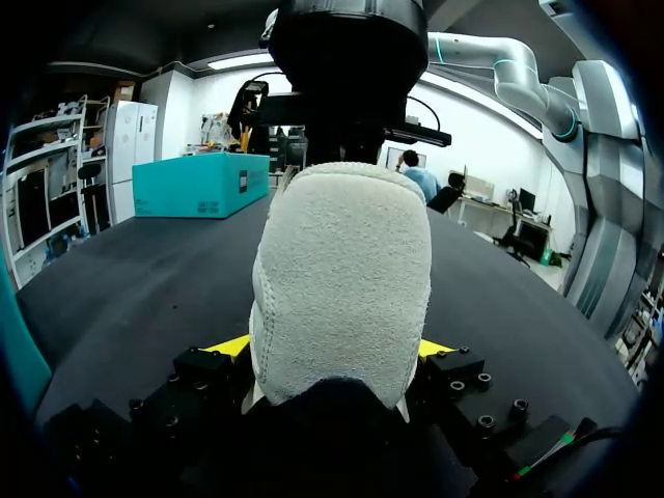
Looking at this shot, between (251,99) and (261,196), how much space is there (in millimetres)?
2119

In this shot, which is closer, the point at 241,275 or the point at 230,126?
the point at 241,275

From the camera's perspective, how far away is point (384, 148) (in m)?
2.830

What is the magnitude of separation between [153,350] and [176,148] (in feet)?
12.243

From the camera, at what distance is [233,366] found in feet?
0.242

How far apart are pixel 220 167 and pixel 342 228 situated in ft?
1.365

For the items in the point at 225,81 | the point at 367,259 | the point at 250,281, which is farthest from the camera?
the point at 225,81

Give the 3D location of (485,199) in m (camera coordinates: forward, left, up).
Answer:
(2.936, -2.601, 0.922)

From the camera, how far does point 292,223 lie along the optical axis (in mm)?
67

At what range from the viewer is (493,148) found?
2.722 metres

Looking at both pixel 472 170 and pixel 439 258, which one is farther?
pixel 472 170

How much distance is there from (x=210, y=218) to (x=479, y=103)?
13.407ft

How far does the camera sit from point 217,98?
2.480m

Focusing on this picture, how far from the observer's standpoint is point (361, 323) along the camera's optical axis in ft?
0.206

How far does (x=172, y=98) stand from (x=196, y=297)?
12.317 ft

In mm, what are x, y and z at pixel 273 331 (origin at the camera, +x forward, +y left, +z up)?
(66, 18, -25)

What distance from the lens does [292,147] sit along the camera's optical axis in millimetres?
2466

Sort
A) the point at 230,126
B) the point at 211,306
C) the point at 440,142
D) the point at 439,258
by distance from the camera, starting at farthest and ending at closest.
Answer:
the point at 230,126 > the point at 439,258 > the point at 211,306 > the point at 440,142

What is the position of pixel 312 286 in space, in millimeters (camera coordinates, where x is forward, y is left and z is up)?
(65, 5, -10)

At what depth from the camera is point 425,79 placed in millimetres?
2198

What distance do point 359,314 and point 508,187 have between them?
4622mm

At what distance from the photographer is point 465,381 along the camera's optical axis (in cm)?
6.0

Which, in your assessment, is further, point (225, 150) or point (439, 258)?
point (225, 150)
